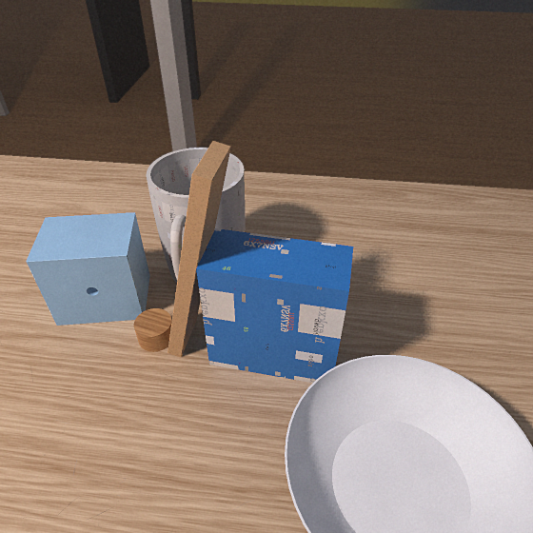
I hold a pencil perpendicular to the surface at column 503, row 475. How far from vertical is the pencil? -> 44 degrees
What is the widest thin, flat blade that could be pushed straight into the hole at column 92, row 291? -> 1.1 cm
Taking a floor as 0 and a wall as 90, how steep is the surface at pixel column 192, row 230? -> 90 degrees
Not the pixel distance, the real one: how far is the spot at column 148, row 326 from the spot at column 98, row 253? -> 7.8 cm
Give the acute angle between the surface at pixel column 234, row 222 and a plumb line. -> 1 degree
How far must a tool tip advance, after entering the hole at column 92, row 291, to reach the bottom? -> 0.6 cm
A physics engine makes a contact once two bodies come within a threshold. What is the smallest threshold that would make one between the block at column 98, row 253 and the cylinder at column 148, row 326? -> 1.1 cm
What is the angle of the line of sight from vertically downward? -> 48 degrees
